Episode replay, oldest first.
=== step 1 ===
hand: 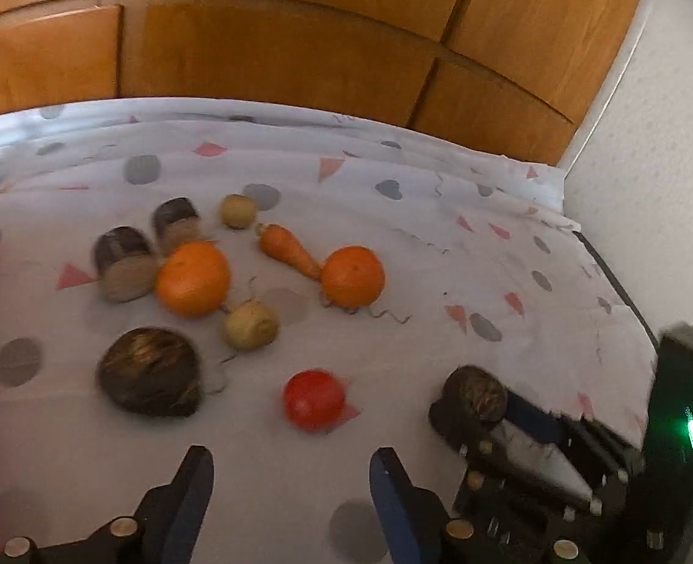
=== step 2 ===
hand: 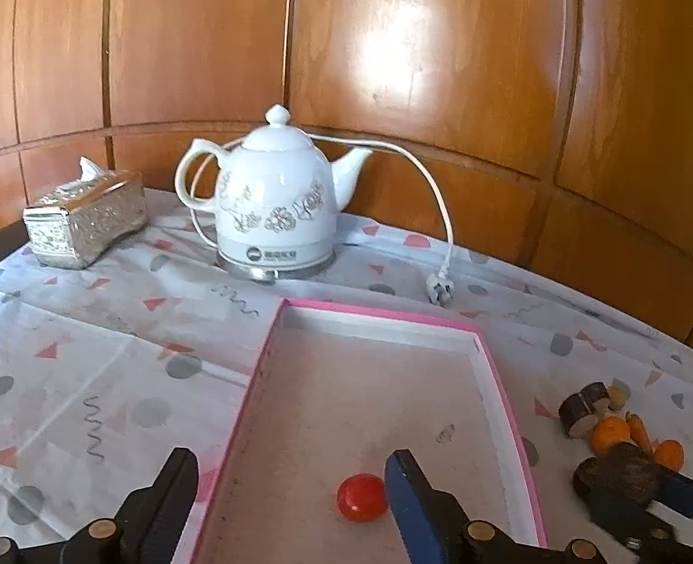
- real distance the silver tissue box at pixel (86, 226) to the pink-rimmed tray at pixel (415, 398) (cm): 45
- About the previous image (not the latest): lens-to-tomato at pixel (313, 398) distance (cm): 16
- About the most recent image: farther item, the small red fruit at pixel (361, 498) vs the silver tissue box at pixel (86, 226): silver tissue box
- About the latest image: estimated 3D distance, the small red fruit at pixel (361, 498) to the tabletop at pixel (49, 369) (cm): 29
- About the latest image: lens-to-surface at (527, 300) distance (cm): 47
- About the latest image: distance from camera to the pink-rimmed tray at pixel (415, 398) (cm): 28
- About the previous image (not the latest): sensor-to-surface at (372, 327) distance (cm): 23
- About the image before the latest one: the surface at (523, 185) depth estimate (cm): 57
